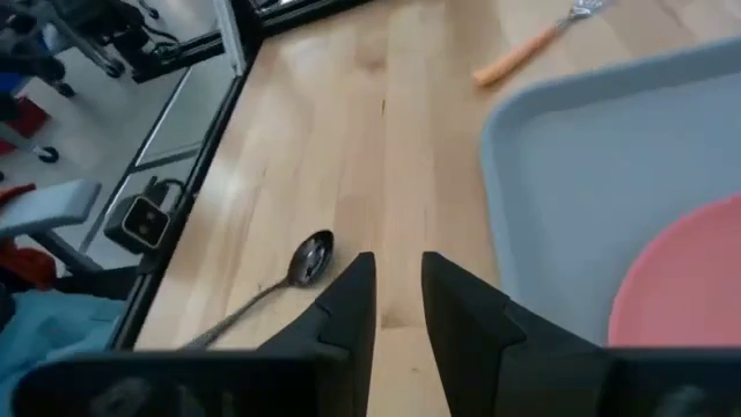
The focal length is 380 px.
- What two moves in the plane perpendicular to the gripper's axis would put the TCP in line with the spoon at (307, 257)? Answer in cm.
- 6.1 cm to the left; 8.9 cm down
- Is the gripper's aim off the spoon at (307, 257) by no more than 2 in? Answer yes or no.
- no
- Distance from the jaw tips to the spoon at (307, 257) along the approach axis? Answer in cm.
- 17.5 cm
